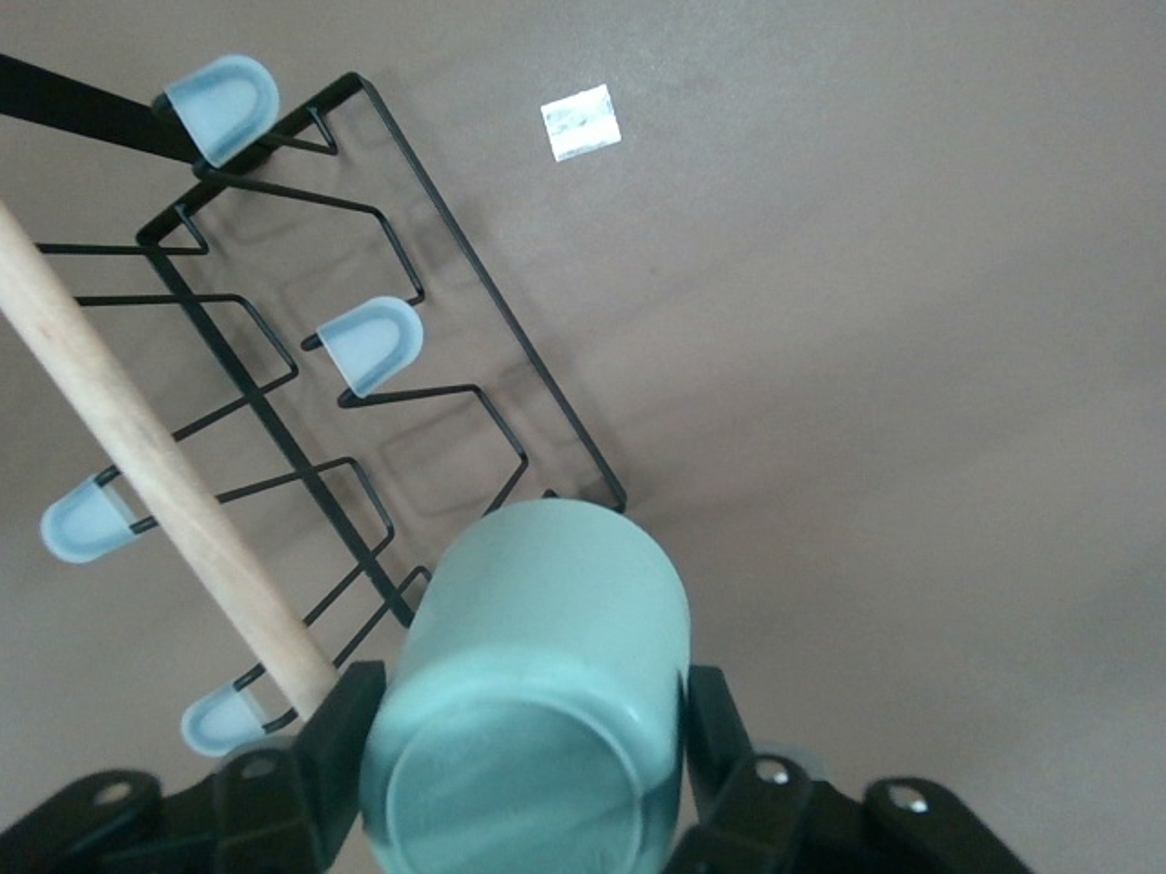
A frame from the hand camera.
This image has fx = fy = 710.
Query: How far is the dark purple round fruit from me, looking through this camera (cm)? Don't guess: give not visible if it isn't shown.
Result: not visible
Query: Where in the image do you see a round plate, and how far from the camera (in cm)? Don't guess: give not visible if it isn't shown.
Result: not visible
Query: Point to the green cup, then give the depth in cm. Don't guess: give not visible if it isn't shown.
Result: x=529, y=703, 12.4 cm
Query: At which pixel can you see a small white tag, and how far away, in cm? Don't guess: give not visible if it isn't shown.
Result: x=583, y=124, 30.3 cm
